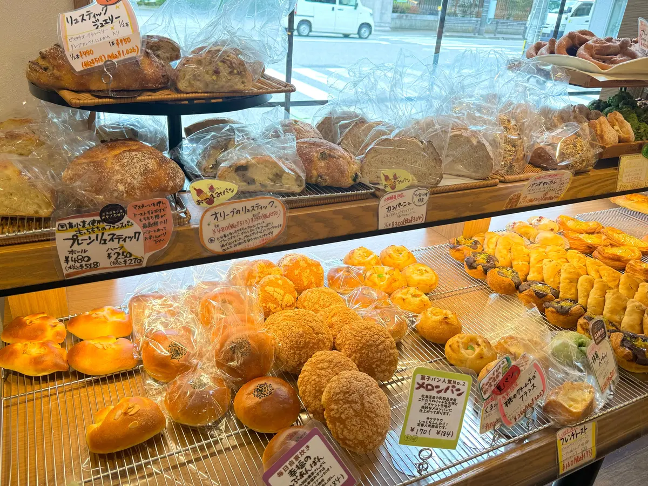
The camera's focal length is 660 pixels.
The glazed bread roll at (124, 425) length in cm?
10.5 cm.
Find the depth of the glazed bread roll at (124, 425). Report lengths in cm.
84.3 cm.
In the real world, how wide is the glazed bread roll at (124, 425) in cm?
5.7 cm.
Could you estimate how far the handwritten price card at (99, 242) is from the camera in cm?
67.7 cm.
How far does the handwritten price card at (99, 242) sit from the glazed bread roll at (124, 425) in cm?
28.8 cm.
